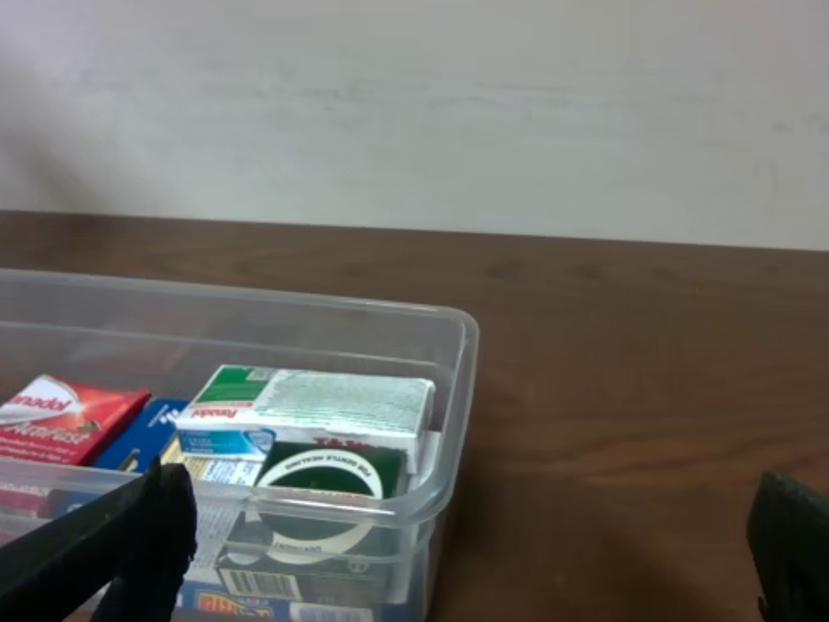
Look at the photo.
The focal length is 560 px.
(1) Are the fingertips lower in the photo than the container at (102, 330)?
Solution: yes
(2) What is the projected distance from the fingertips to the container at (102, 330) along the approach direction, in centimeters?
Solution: 20.6cm
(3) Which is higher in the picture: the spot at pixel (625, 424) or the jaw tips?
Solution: the spot at pixel (625, 424)
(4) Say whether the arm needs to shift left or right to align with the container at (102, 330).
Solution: left
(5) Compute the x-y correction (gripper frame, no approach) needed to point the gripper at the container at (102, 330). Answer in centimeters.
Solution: left: 20.9cm / down: 7.0cm
